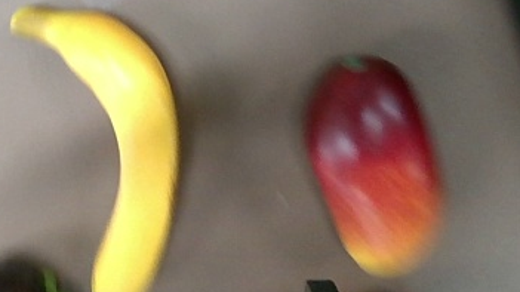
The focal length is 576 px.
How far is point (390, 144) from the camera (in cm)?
28.3
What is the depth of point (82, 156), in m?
0.35
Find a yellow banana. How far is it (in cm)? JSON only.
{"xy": [134, 147], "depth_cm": 31.4}
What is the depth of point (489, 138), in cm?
33.7
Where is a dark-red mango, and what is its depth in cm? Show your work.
Position in the image: (377, 162)
Opposite edges: (317, 184), (433, 145)
Size in the image = sqrt((433 - 317)^2 + (184 - 145)^2) = 122 px
Real size ≈ 6.2 cm
Distance from the camera = focal length * real size / size in the image = 576 * 6.2 / 122 = 29.3 cm
